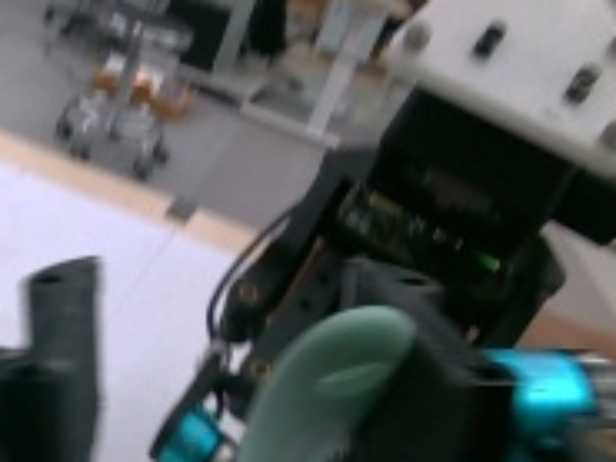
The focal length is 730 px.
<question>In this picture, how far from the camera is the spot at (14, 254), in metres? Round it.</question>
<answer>0.43 metres</answer>
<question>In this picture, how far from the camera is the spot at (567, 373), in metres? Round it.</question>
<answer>0.09 metres</answer>
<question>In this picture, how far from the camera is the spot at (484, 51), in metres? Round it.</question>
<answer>0.17 metres</answer>
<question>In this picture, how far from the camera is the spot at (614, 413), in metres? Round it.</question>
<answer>0.08 metres</answer>
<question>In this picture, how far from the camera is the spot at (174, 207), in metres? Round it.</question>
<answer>0.59 metres</answer>
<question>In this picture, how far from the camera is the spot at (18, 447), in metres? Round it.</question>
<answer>0.07 metres</answer>
